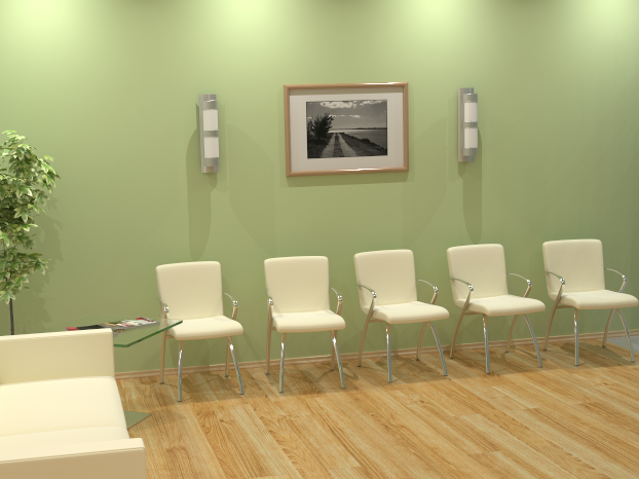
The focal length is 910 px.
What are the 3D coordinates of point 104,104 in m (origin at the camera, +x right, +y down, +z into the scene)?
(-1.58, -0.99, 6.58)

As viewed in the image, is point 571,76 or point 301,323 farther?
point 571,76

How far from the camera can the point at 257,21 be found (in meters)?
6.83

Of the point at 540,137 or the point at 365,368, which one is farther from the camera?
the point at 540,137

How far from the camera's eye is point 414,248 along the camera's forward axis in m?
7.38

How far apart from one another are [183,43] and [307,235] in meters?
1.74

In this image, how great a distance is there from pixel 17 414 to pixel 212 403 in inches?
80.4

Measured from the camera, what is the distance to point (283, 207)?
7041 mm

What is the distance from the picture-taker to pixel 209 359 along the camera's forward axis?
23.0 ft

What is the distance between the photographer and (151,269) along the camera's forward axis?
681 centimetres

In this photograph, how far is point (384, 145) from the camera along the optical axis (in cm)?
721

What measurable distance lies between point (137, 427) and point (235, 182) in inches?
82.3

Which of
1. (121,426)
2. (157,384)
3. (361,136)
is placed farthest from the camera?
(361,136)

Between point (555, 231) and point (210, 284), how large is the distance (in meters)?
2.94

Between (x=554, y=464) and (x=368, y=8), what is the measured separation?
12.2 feet

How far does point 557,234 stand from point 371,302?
1781mm

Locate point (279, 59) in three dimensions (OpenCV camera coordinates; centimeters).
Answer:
(-30, -137, 691)

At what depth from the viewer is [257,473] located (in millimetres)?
4926

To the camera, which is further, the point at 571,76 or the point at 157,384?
the point at 571,76

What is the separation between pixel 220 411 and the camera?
6.01 m

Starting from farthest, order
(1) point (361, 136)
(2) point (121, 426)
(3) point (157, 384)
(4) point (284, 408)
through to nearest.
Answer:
(1) point (361, 136) > (3) point (157, 384) > (4) point (284, 408) > (2) point (121, 426)

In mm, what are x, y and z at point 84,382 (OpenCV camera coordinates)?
(-1272, 778, 4850)

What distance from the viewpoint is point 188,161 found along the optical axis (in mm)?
6799
